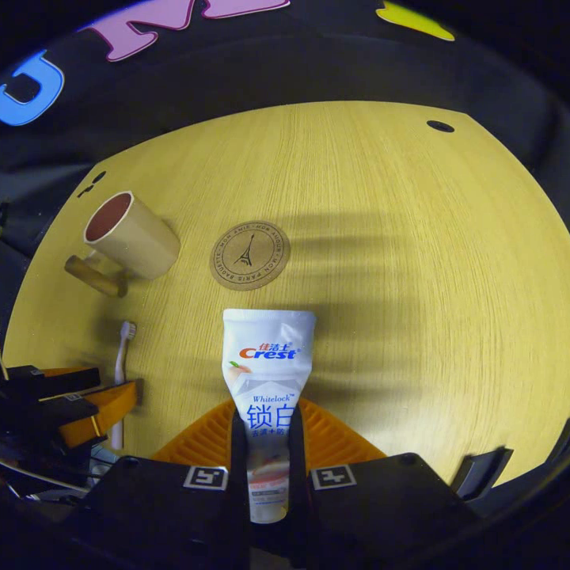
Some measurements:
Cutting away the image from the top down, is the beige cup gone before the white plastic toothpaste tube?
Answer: Yes.
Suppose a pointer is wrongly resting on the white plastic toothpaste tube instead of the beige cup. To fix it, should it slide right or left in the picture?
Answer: Left.
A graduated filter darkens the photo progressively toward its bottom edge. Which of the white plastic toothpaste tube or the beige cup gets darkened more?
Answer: The white plastic toothpaste tube.
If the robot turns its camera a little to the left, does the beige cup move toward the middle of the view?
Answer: Yes.
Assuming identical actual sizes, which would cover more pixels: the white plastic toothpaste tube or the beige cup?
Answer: The white plastic toothpaste tube.
